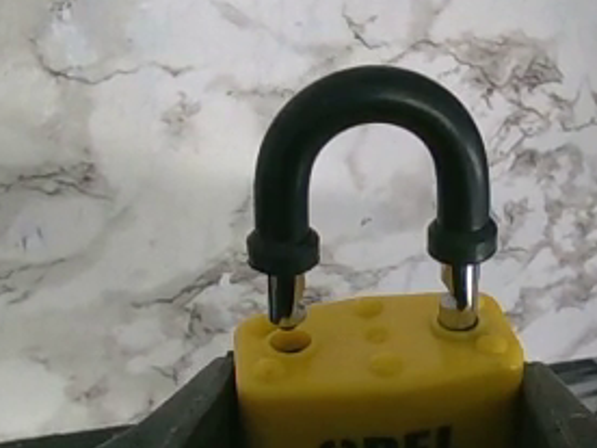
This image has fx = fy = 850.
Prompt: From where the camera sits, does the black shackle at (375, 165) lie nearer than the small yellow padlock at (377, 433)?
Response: No

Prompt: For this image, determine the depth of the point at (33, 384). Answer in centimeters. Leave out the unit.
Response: 34.0

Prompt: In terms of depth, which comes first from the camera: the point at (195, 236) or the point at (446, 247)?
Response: point at (446, 247)

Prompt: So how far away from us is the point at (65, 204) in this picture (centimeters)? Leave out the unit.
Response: 31.3

